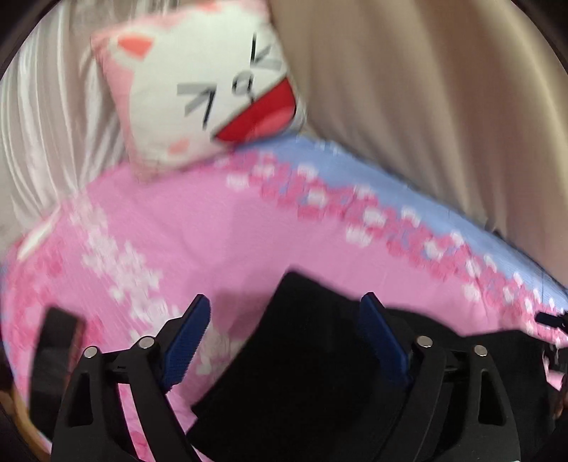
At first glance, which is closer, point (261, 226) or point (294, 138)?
point (261, 226)

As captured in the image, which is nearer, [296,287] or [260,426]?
[260,426]

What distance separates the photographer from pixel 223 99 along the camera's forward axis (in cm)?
28.1

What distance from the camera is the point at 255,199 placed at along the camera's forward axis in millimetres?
290

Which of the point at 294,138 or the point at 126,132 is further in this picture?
the point at 294,138

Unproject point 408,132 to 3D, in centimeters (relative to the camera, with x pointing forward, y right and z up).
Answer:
(29.2, 20.6, 17.6)

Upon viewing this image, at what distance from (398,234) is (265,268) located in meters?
0.19

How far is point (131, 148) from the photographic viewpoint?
281mm

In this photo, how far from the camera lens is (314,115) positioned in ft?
1.30

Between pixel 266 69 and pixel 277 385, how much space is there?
41.7 centimetres

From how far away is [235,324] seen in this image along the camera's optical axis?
0.17 m

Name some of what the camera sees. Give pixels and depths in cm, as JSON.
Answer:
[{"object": "cat-face cushion", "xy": [206, 96], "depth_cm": 26.5}, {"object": "black pants", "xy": [312, 355], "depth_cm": 14.2}]

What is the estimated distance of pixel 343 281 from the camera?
213 millimetres

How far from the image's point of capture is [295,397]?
120mm

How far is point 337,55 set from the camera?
26.5 cm

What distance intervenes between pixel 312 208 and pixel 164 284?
203 millimetres

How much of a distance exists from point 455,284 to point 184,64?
490mm

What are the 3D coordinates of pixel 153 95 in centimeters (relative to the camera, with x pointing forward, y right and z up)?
(23.2, -19.2, 21.1)
